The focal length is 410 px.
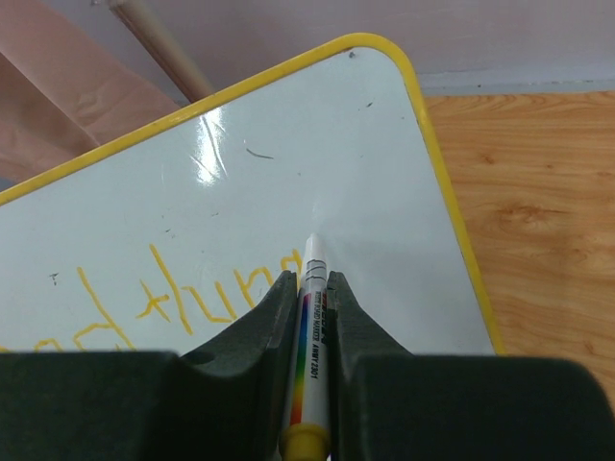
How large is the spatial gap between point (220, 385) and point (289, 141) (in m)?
0.163

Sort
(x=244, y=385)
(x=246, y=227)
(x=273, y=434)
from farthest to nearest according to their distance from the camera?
1. (x=246, y=227)
2. (x=273, y=434)
3. (x=244, y=385)

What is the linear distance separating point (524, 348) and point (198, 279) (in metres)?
0.247

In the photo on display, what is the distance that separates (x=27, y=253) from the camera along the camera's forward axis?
0.228 meters

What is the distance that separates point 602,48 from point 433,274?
33.7 cm

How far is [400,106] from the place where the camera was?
18.9cm

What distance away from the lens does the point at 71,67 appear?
0.739 feet

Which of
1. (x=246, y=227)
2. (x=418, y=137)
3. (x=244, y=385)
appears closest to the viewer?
(x=244, y=385)

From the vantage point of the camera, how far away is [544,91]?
41.2cm

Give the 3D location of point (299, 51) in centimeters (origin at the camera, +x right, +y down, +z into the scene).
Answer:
(-1.0, -22.8, 52.5)

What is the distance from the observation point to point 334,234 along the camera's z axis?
21.1cm

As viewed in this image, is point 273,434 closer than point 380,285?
Yes

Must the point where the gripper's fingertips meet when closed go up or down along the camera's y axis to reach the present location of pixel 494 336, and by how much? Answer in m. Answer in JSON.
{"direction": "down", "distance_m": 0.041}

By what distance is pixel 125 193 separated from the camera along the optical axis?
0.213m

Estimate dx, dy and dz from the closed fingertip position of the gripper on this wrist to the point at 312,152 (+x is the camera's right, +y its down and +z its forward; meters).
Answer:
(0.000, -0.056, 0.049)

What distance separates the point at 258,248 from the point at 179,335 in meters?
0.071

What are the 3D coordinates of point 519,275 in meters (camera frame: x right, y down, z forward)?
(0.177, 0.037, 0.335)

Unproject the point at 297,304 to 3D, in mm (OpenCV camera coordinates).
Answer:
(-3, 23, 127)

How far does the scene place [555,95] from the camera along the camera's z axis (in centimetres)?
40.5

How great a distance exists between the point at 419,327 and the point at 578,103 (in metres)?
0.320

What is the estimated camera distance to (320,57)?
186 mm

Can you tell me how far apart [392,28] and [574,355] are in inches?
14.23

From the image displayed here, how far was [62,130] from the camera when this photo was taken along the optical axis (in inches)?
12.90

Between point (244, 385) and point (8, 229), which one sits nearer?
point (244, 385)

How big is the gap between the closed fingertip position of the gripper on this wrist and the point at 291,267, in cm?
7.1

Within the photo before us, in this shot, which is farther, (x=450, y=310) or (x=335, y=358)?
(x=450, y=310)

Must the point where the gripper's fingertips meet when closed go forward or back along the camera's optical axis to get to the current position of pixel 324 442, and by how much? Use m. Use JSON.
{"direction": "back", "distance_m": 0.074}
